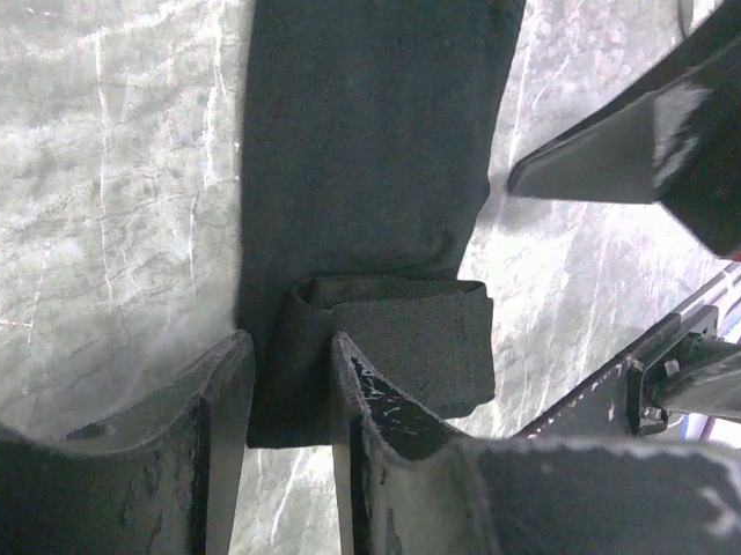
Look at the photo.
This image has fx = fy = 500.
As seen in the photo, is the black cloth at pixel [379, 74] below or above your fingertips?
above
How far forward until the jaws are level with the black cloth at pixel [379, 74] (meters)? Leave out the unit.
0.073
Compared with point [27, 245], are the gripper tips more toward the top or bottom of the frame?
bottom
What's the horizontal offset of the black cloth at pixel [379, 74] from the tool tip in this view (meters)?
right 0.028
